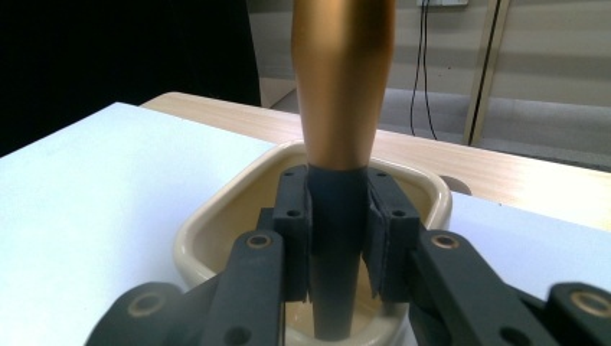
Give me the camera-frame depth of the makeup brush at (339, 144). about 7.7 centimeters
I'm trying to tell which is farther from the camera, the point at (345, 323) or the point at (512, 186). the point at (512, 186)
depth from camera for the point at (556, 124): about 118.4 centimeters
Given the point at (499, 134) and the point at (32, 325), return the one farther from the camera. the point at (499, 134)
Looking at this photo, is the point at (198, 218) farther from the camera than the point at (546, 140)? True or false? false
